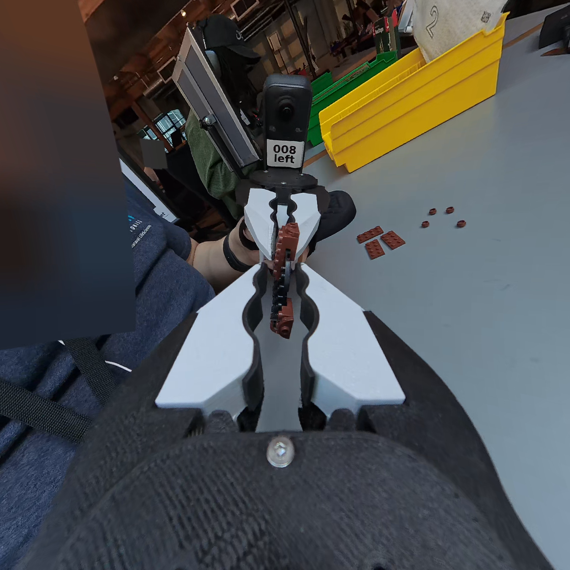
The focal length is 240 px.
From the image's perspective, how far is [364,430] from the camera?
6.3 centimetres

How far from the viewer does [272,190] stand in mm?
236

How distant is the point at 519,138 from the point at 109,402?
0.475 metres

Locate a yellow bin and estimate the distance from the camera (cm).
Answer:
[410, 104], 41.8 cm

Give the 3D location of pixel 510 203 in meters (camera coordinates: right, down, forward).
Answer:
(0.229, -0.083, 0.243)

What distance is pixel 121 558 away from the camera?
0.038 m

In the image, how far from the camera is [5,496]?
0.464 ft

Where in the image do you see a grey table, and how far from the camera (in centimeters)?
(462, 308), 19.7 centimeters

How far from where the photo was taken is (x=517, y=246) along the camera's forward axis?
20.9 centimetres

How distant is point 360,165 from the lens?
0.488 meters

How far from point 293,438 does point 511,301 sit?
215mm

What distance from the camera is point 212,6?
4.939 meters

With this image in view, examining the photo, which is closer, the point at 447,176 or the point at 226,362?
the point at 226,362

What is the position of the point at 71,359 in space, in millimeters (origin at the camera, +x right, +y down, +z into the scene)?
(-163, 57, 183)

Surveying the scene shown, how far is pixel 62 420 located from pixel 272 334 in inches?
7.47

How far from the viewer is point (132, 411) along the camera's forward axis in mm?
61

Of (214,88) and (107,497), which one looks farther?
(214,88)

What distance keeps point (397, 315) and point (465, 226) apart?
0.127 m
